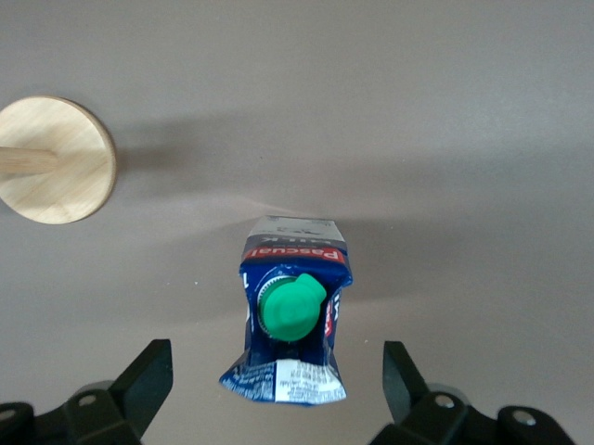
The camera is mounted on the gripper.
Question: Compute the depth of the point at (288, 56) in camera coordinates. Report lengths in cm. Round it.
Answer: 35 centimeters or so.

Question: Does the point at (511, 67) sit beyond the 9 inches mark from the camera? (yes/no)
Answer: yes

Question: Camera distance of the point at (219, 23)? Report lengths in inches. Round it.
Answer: Estimated at 13 inches.

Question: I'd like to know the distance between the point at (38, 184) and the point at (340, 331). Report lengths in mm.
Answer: The distance is about 345 millimeters.

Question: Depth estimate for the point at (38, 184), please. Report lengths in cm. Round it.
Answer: Approximately 36 centimeters.

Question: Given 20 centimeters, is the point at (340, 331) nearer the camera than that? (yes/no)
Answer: no

